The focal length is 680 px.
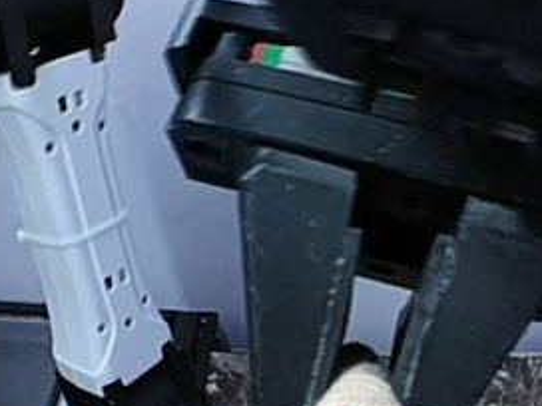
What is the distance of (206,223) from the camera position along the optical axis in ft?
2.11

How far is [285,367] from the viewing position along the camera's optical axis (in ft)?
0.37

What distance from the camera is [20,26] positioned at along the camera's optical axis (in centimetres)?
30.9

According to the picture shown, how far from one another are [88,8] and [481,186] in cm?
28.4

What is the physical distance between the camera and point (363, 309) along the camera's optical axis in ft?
2.08

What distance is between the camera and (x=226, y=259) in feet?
2.17

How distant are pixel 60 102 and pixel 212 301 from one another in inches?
14.91

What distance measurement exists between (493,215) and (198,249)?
0.56 meters

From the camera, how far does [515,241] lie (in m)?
0.11

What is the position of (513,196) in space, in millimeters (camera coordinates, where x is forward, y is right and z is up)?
(105, 39, 1)

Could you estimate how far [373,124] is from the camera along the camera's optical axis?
0.11 m

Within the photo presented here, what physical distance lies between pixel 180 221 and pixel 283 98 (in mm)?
533

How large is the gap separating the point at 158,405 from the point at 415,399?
0.35 metres

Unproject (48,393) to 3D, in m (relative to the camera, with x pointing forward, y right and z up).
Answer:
(0.584, -0.205, -0.168)

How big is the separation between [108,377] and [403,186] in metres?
0.33

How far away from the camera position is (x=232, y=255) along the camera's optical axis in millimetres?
658

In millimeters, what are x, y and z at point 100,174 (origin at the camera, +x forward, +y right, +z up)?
(370, -94, 16)

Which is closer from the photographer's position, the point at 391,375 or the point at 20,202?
the point at 391,375

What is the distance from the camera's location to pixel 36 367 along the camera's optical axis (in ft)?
2.01
